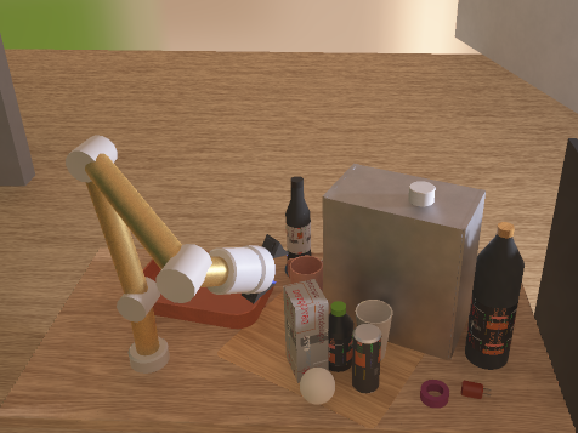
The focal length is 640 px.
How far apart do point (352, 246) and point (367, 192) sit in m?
0.113

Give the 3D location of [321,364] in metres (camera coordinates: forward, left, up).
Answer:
(1.267, -0.064, -0.288)

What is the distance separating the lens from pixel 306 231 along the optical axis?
1552mm

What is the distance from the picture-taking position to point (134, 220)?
3.261 feet

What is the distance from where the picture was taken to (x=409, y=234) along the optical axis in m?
1.201

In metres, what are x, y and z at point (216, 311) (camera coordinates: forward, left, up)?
(1.409, 0.154, -0.203)

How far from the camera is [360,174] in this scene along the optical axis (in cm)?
133.6

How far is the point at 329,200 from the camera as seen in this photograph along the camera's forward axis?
1.253m

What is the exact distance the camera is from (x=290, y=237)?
156.1 centimetres

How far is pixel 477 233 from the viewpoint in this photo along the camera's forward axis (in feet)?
4.205

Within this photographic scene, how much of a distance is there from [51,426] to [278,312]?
0.498 m

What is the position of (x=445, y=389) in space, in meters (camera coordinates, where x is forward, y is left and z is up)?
(1.216, -0.295, -0.328)

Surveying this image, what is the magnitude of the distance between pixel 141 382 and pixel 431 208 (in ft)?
2.159

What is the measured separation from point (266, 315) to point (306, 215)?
256mm

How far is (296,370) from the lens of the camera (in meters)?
1.259

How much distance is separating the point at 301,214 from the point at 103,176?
1.887ft

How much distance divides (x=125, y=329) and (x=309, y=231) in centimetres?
46.9

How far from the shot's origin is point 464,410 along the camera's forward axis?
1197 millimetres
